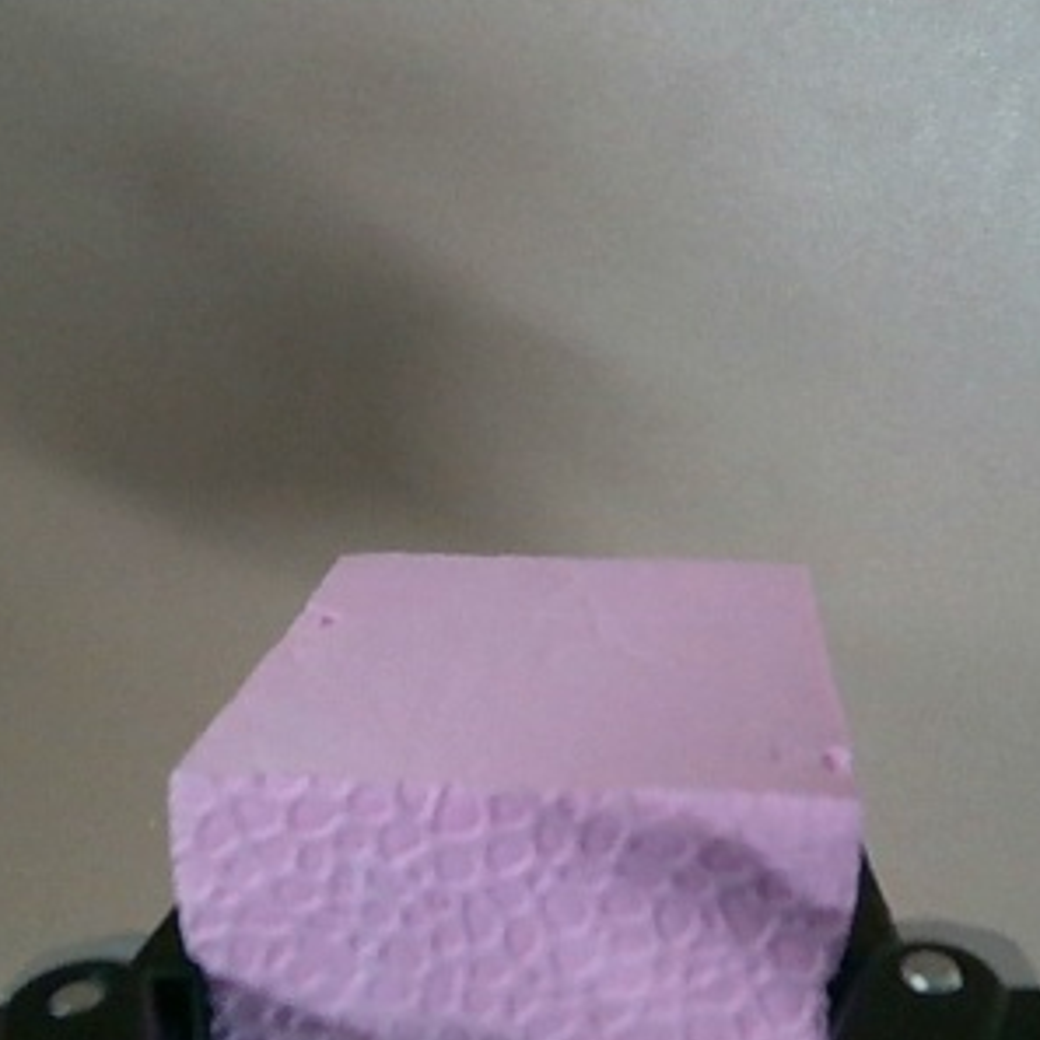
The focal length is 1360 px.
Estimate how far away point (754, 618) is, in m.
0.152
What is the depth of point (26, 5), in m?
0.292
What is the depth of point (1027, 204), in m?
0.300
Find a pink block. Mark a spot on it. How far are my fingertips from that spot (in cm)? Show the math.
Where the fingertips would meet: pixel (549, 838), depth ≈ 16.4 cm
Pink block: pixel (516, 831), depth ≈ 11.1 cm
Forward = object depth - fingertip depth = 11.1 - 16.4 = -5.3 cm
Right of the fingertips ≈ 0.1 cm
Down from the fingertips ≈ -2.0 cm
Distance = √(forward² + right² + down²) = √((-5.3)² + 0.1² + (-2.0)²) = 5.7 cm
